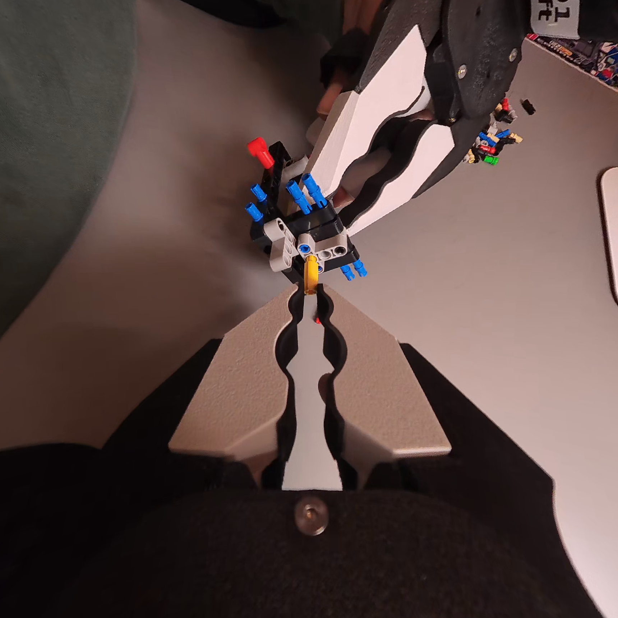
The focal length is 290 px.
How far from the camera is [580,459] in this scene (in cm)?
19.7

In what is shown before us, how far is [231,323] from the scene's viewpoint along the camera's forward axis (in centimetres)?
20.3

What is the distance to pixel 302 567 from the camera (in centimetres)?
4.3

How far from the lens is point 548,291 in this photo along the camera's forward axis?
0.236 m

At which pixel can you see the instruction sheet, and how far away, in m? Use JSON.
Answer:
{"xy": [599, 60], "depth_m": 0.339}

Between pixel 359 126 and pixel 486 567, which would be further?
pixel 359 126

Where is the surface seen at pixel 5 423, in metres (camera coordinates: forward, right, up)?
(0.172, -0.178, -0.067)

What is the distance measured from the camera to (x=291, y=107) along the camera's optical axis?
0.883 ft

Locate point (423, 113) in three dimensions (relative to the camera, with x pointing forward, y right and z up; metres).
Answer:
(0.183, 0.072, 0.123)

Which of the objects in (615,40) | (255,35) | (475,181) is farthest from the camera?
(255,35)

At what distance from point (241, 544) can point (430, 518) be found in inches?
1.25

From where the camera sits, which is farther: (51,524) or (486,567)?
(51,524)

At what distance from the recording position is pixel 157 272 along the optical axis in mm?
210

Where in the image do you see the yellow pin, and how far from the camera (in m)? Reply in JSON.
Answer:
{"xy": [309, 274], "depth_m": 0.147}

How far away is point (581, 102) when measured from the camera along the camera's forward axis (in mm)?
313

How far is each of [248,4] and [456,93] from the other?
25.7cm

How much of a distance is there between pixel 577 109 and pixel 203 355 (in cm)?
45.0

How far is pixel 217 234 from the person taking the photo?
22.3 centimetres

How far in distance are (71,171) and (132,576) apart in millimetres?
253
